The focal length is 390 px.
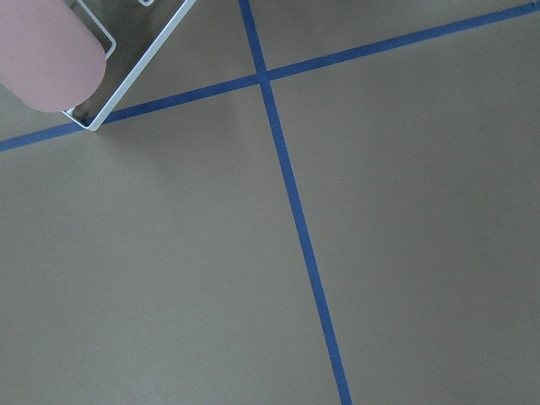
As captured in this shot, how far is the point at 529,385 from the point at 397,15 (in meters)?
0.373

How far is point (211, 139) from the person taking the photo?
0.374 meters

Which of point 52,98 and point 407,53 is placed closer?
point 52,98

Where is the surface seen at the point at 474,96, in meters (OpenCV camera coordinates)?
(0.193, -0.102, 0.370)

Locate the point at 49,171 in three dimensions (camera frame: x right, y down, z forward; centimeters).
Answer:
(-21.2, -3.2, 37.6)

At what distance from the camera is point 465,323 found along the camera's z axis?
0.372 metres

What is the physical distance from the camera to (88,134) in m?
0.375

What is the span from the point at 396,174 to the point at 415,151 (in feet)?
0.091

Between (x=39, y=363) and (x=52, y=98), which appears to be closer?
(x=52, y=98)

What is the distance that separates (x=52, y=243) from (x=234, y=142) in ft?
0.656

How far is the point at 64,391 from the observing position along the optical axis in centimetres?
37.7

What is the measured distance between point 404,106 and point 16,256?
397 millimetres

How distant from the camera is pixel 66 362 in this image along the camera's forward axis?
377mm

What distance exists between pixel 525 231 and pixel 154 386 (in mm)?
382

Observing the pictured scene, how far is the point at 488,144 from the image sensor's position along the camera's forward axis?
0.370 metres

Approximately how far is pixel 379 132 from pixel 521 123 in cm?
13.4

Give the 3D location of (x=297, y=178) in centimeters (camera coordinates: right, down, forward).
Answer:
(2.6, -2.5, 37.3)

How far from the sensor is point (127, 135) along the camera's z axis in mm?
375

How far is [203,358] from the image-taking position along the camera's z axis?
37.5 cm

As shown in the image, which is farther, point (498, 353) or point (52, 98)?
point (498, 353)

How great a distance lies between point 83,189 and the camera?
1.232 ft
